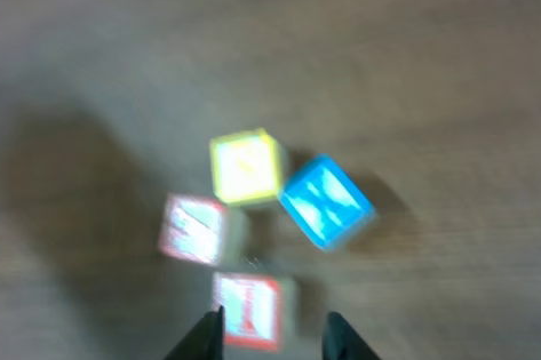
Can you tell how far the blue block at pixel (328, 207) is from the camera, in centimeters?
The camera is 16.0 cm from the blue block at pixel (328, 207).

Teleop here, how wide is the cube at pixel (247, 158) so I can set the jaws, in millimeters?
Approximately 36 mm.

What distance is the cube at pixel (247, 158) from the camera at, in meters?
About 0.175 m.

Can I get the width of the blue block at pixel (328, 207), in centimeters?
Close to 3.0 cm.

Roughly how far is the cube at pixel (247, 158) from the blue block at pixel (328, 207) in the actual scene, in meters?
I'd say 0.045 m.

